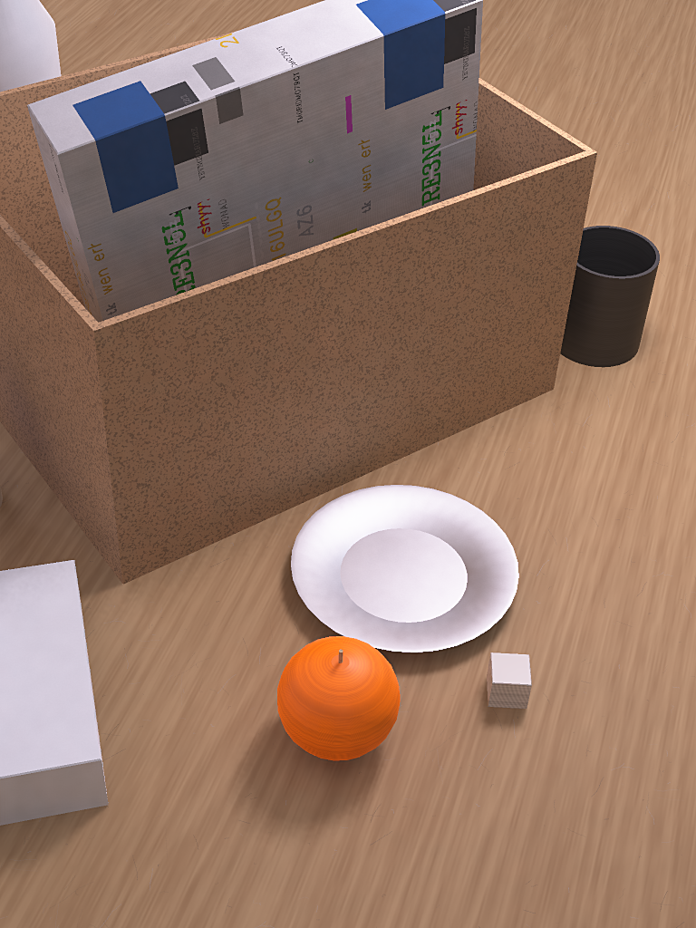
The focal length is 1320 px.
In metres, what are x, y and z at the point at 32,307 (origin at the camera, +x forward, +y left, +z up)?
(0.857, 0.205, 0.101)

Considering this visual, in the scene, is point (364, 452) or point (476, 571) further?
point (364, 452)

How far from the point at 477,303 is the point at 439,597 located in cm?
21.9

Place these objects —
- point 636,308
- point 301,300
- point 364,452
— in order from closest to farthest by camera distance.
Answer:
point 301,300 < point 364,452 < point 636,308

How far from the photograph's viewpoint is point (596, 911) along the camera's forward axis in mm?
752

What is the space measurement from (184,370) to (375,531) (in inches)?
8.20

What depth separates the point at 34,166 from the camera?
1.03 meters

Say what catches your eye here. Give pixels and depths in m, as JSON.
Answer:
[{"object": "box", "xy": [261, 144], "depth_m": 0.839}, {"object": "mug", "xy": [609, 299], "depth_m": 1.075}]

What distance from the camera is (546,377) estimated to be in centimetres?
108.1

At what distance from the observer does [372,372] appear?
0.95 metres

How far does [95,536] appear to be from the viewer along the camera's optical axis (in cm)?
93.4

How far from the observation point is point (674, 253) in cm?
125.6

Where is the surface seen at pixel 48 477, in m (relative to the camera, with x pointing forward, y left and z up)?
(0.982, 0.222, -0.010)

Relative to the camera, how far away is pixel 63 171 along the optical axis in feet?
2.56

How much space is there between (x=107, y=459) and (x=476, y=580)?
0.888 ft

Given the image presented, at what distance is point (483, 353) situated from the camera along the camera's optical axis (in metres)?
1.01

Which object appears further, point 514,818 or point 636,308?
point 636,308

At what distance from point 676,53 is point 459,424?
761 mm
